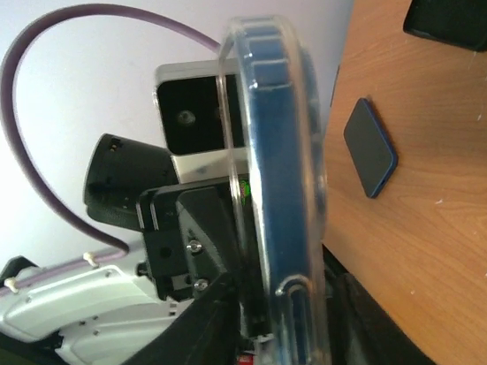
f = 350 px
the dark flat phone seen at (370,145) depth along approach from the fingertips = 35 centimetres
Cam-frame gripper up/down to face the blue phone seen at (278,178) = Up
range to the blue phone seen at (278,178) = 7 centimetres
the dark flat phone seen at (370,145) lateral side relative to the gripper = Right
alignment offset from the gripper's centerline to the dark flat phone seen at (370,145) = 11 centimetres to the right, then 11 centimetres down
